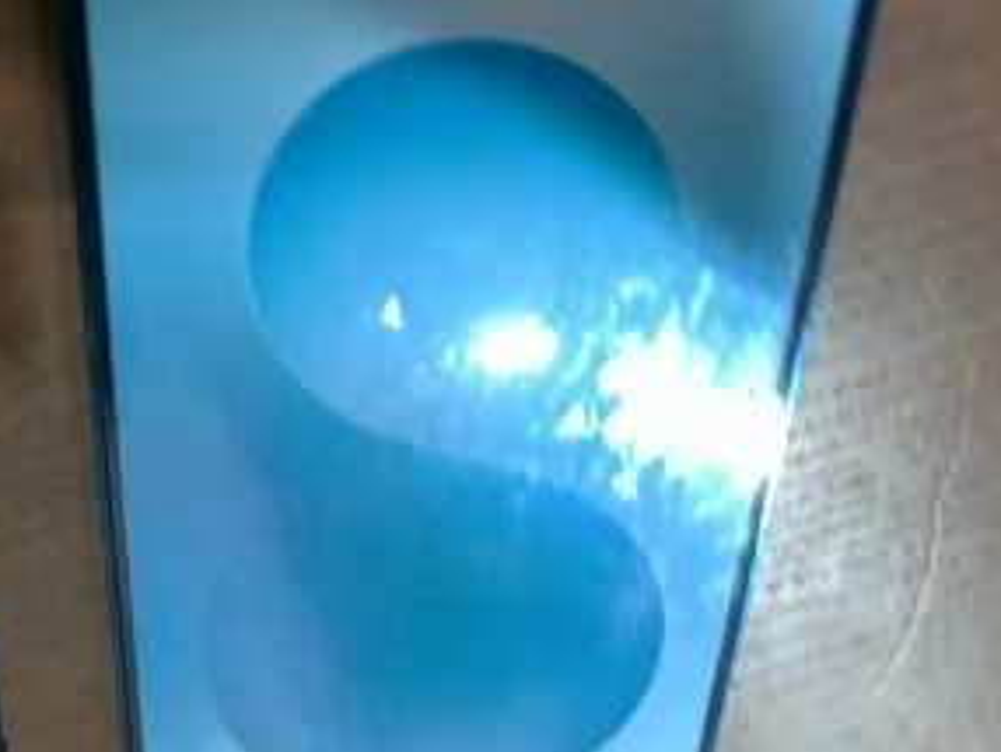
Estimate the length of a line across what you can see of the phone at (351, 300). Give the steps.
Actual size: about 7.5 cm
Opposite edges: (85, 300), (810, 300)
Size in pixels = 810 - 85 = 725 px
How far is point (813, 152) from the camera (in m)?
0.115
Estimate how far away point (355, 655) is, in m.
0.134
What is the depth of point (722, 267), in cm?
12.0
